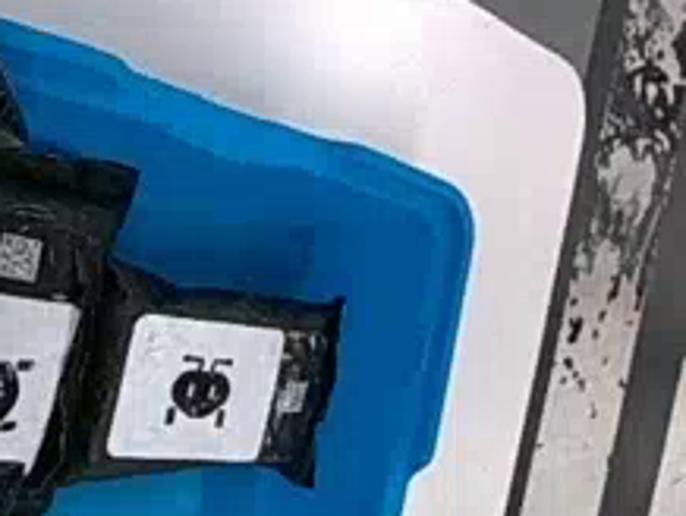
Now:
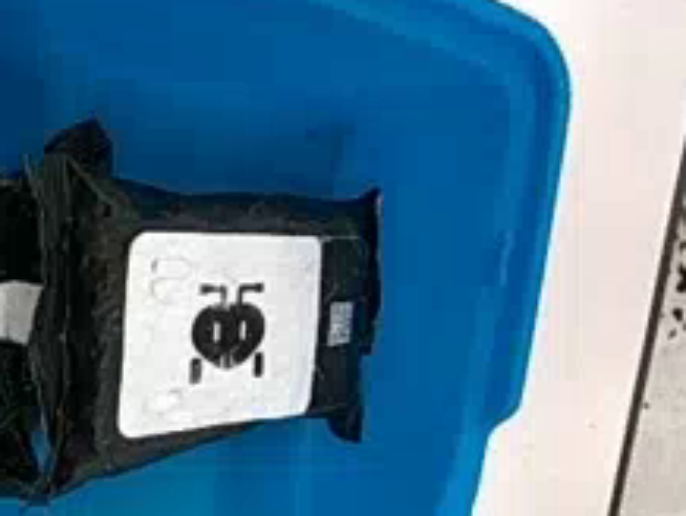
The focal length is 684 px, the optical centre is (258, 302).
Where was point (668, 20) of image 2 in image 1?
[546, 149]
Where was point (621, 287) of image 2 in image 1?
[508, 353]
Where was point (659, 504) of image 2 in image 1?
out of view
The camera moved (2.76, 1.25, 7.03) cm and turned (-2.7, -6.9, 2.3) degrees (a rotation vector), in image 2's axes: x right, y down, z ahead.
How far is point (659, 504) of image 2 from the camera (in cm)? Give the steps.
Match in image 1: out of view, so can't triangulate
Depth by eye: about 175.1 cm
